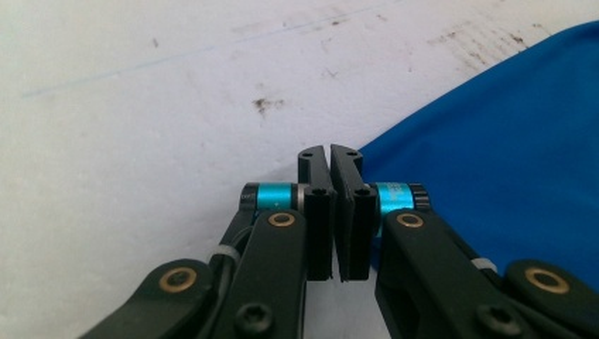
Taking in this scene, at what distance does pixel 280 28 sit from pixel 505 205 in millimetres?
135

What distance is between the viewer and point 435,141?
14.0 cm

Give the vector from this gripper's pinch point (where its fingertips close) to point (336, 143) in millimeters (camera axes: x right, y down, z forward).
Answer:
(6, -19, 17)

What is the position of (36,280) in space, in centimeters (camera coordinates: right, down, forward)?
(-7.5, 3.2, 8.7)

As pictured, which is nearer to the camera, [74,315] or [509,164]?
[74,315]

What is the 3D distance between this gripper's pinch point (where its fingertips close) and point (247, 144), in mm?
36

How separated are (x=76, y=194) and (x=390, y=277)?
0.100 metres

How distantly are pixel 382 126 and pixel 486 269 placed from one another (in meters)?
0.087

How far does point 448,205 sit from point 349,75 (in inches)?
3.09

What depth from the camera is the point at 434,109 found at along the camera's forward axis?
0.150 metres

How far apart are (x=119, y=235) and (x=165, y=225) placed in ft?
0.046

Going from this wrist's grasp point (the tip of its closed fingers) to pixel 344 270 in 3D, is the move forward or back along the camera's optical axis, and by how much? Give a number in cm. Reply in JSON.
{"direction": "back", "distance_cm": 2.9}

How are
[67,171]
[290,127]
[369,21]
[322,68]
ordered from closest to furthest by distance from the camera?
[67,171] < [290,127] < [322,68] < [369,21]

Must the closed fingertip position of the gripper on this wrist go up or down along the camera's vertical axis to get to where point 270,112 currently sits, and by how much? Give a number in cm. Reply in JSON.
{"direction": "up", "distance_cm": 3.2}

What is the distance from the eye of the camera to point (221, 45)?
147mm

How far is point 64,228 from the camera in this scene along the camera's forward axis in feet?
0.311

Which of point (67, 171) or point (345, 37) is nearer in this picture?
point (67, 171)

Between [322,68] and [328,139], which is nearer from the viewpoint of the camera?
[328,139]

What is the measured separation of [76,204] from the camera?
99 millimetres

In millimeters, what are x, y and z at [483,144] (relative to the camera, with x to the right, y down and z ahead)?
(88, -12, 145)

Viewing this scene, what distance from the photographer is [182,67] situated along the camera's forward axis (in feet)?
0.445

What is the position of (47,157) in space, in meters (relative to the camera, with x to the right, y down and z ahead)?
(-0.087, -0.004, 0.105)

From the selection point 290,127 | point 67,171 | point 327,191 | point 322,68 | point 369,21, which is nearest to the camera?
point 327,191

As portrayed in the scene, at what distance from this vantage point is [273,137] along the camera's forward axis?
0.126 metres

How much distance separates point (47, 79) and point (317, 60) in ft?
0.379

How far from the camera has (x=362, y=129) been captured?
0.449 feet

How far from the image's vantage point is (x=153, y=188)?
10.6 cm
